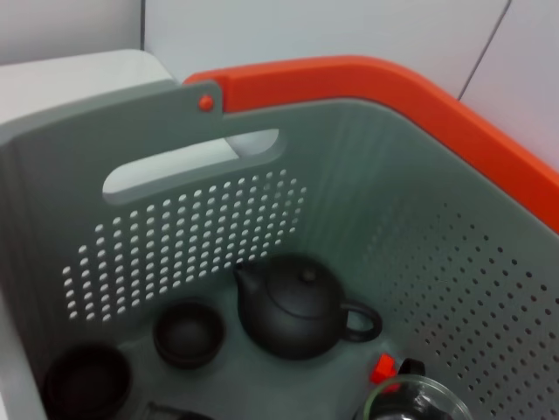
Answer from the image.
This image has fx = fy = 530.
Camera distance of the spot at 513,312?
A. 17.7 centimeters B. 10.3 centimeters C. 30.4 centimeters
C.
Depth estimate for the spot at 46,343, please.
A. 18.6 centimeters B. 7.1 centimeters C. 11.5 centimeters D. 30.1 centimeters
D.
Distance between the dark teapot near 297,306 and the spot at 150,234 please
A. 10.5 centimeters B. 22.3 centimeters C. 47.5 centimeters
A.
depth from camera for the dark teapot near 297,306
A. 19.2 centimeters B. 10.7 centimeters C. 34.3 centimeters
C.
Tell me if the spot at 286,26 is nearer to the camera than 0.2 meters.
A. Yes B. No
B.
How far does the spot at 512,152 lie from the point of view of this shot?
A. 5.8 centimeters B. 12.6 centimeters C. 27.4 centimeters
C.
